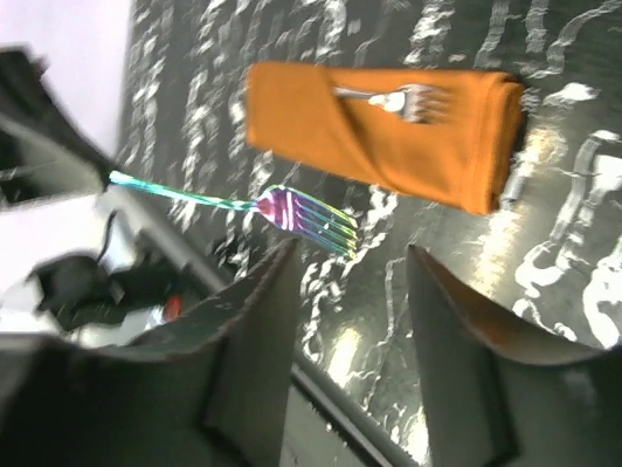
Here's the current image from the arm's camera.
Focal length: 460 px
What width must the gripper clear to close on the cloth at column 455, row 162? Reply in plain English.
I'd put it at 3.3 inches.
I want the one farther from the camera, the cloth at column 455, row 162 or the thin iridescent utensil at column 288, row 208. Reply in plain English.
The cloth is the farther one.
